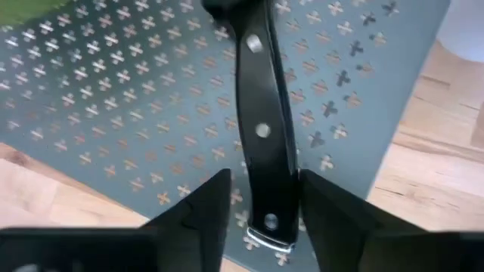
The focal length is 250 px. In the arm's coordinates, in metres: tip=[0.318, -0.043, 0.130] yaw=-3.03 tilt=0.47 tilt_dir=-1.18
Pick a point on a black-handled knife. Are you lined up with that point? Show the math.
Black-handled knife: at (264, 129)
Going straight down, the gripper lands at: (267, 179)
Gap right in the picture ~ -0.001 m
Gap up in the picture ~ 0.022 m
Picture right, in the arm's axes = (cos(yaw), sin(yaw)) = (cos(-3.03), sin(-3.03)) = (-0.994, -0.111)
Picture up, in the arm's axes = (-sin(yaw), cos(yaw)) = (0.111, -0.994)
Move = gap right * picture right + gap up * picture up = -0.001 * (-0.994, -0.111) + 0.022 * (0.111, -0.994) = (0.003, -0.022) m
Goal = tip + move = (0.318, -0.043) + (0.003, -0.022) = (0.321, -0.065) m
Length of the move = sqrt(0.003**2 + (-0.022)**2) = 0.022 m
Lined up (within 0.02 m)? 0.022 >= 0.02, so no
